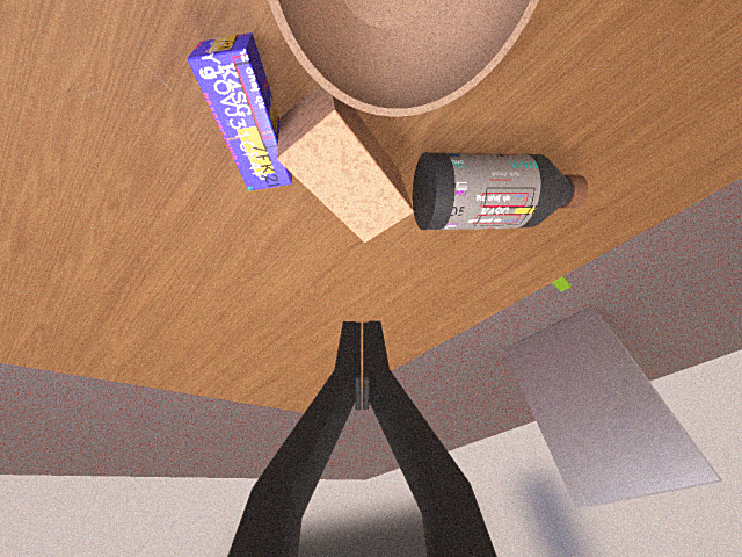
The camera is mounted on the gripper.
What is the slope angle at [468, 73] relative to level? 85°.
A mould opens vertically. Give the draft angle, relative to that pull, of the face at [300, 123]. 0°.
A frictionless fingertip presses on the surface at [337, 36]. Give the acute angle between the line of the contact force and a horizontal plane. 42°.
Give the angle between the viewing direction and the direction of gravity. 50°.
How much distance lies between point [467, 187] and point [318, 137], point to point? 11.9 centimetres.
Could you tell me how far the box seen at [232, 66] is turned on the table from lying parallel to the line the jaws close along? 83°.
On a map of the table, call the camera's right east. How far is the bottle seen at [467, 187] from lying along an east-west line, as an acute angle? 5°.
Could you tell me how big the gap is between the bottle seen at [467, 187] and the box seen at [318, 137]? 1.5 centimetres.
